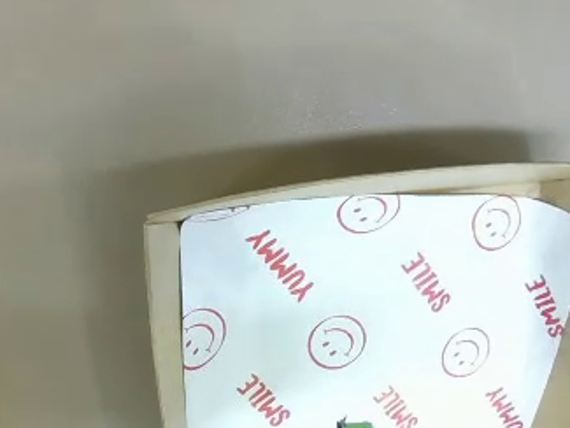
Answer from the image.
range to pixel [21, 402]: 0.17 meters
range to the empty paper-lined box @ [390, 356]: 0.19 meters
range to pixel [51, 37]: 0.15 meters
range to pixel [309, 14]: 0.17 meters
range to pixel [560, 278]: 0.19 meters
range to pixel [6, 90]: 0.15 meters
